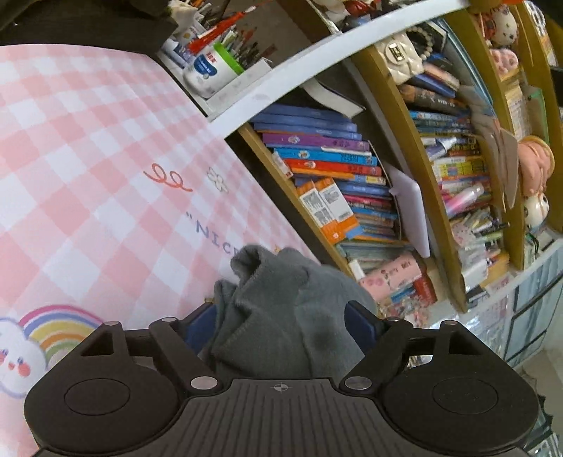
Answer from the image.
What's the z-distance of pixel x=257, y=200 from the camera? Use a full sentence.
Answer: Pixel x=257, y=200 has a depth from the camera of 0.427 m.
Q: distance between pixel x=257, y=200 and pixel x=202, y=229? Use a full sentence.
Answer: Taking depth into account, pixel x=257, y=200 and pixel x=202, y=229 are 0.205 m apart.
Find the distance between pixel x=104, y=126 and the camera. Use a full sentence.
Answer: From where the picture was taken, pixel x=104, y=126 is about 0.165 m away.
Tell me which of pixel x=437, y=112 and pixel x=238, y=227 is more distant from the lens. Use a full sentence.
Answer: Of pixel x=437, y=112 and pixel x=238, y=227, the more remote from the camera is pixel x=437, y=112.
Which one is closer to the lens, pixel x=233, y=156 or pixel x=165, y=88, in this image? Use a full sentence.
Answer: In the depth comparison of pixel x=233, y=156 and pixel x=165, y=88, the closer one is pixel x=165, y=88.
